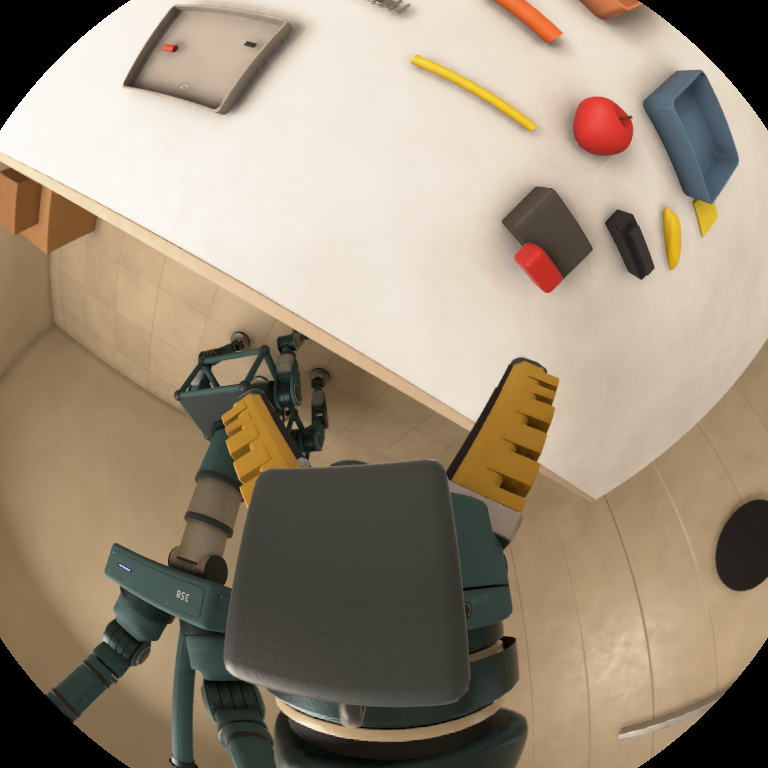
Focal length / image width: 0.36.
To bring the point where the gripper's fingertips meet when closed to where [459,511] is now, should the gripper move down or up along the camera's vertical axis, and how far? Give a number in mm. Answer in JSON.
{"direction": "down", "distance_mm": 23}

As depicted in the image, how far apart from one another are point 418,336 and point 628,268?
0.850 feet

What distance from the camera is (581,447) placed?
1.395 ft

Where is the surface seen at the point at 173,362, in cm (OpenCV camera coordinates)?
(-113.7, -11.6, 119.6)

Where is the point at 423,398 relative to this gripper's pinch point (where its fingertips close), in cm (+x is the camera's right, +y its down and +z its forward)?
(4.7, 1.2, 20.4)

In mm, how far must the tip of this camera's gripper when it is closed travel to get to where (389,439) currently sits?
1484

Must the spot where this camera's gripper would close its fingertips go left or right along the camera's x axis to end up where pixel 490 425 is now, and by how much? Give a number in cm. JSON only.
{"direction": "right", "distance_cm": 3.5}

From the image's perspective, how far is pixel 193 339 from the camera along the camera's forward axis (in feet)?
3.652

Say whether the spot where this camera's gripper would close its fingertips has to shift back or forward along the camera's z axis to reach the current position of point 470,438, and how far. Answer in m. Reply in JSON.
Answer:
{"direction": "back", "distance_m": 0.042}

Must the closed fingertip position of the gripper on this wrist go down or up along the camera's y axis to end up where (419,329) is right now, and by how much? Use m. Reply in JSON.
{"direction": "up", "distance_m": 0.060}

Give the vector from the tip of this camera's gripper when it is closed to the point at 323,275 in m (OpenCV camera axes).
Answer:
(-0.056, -0.104, 0.104)

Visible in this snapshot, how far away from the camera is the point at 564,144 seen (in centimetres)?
14.0

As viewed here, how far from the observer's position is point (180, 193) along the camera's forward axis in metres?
0.165

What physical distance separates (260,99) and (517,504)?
0.987 ft

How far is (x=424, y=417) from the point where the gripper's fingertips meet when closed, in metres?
1.358

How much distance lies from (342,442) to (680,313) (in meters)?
1.594

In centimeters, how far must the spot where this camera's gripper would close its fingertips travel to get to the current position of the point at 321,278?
15.8

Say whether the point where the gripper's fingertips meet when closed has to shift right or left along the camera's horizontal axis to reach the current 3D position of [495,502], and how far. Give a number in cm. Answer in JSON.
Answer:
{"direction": "right", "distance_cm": 2.9}

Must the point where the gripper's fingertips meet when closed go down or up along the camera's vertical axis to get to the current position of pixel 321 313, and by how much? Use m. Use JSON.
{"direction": "up", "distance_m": 0.075}

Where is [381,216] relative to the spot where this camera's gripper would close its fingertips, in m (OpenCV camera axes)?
(-0.003, -0.144, 0.070)
